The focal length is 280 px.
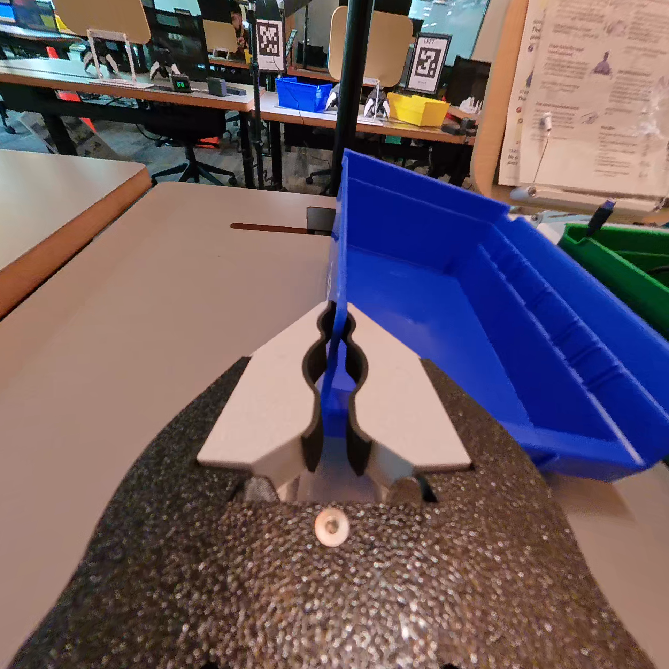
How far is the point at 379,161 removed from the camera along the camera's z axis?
0.31 m

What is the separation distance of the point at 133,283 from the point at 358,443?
0.34 m

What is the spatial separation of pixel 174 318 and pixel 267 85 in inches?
99.80

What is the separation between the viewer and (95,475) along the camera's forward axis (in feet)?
0.57

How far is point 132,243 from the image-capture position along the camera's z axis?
0.36 meters

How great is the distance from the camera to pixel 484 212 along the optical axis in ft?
1.10

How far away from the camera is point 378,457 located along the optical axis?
2.70 inches

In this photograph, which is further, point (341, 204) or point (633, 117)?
point (633, 117)

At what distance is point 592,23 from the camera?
0.33m

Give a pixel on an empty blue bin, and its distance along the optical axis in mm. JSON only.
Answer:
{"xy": [452, 307], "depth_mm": 329}

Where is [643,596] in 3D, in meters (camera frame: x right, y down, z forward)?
(0.179, 0.152, 0.163)

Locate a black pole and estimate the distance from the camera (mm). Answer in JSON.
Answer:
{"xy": [353, 90], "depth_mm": 629}

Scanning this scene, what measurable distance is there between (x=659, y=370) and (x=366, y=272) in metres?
0.25

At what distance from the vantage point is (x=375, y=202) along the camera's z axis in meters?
0.34

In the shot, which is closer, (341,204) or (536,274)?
(341,204)

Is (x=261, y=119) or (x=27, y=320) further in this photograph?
(x=261, y=119)

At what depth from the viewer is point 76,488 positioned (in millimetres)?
167

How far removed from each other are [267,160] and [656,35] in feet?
10.97

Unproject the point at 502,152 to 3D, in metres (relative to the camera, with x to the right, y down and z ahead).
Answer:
(0.217, -0.236, 0.363)
